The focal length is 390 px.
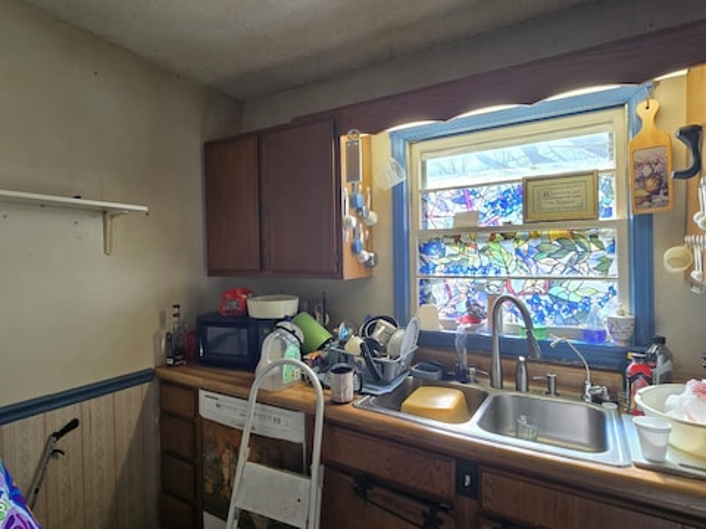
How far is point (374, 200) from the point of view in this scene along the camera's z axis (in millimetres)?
2157

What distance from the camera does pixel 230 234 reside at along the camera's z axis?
2.24 meters

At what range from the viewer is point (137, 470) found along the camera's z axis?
201 centimetres

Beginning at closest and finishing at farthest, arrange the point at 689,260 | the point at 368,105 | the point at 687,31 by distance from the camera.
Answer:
the point at 687,31, the point at 689,260, the point at 368,105

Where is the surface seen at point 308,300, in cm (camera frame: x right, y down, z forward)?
(-27, 22, 236)

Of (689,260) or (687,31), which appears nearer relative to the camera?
(687,31)

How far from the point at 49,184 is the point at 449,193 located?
1.84 m

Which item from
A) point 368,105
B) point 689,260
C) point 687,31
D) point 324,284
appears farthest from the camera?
point 324,284

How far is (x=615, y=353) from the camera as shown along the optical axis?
5.08 feet

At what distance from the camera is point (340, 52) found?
6.55ft

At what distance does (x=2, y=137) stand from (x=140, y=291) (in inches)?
33.1

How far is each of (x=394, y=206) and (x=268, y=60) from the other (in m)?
1.03

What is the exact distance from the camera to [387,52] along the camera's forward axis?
6.53ft

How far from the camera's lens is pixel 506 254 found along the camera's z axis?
73.6 inches

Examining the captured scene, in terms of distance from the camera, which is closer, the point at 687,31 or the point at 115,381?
the point at 687,31

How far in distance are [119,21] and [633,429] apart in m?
2.58

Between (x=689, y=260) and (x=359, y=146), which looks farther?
(x=359, y=146)

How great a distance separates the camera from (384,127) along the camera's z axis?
68.2 inches

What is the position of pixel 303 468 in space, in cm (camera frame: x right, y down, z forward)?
(-20, 82, 156)

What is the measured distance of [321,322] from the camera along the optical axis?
7.34 ft

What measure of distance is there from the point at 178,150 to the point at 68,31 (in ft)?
2.17

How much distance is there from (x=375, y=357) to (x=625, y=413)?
952 mm

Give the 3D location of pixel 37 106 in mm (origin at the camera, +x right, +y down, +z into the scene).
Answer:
(-1325, -666, 1664)
